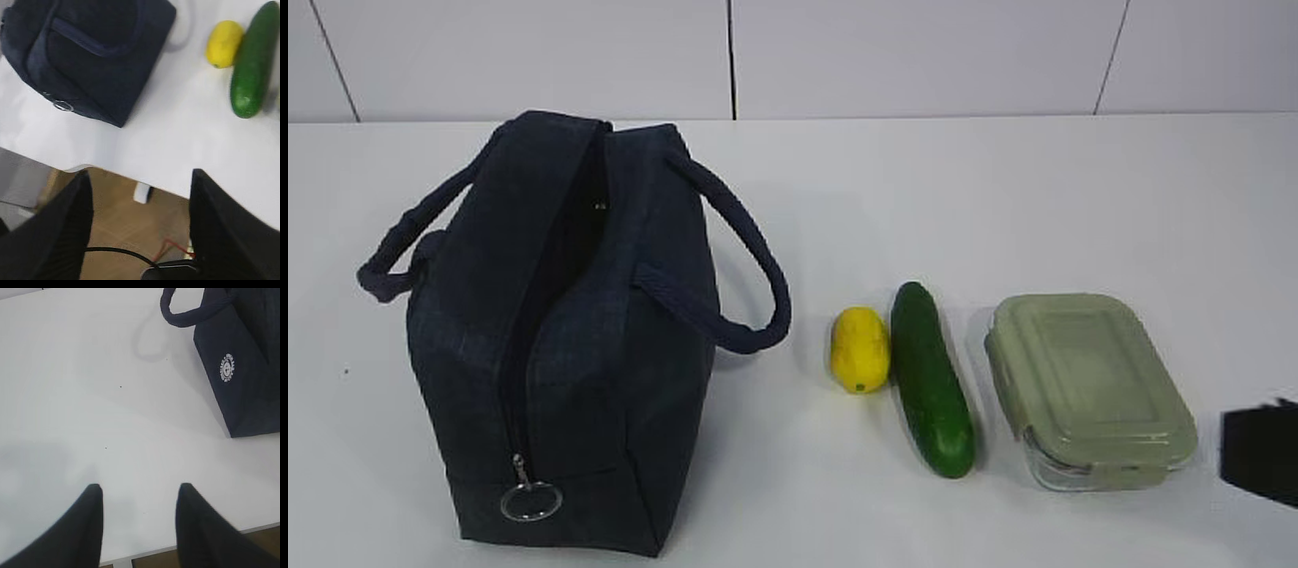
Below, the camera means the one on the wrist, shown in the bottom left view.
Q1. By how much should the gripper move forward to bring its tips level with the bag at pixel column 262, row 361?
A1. About 20.2 centimeters.

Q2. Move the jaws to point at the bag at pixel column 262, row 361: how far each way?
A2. Right: 12.2 centimeters, up: 2.7 centimeters.

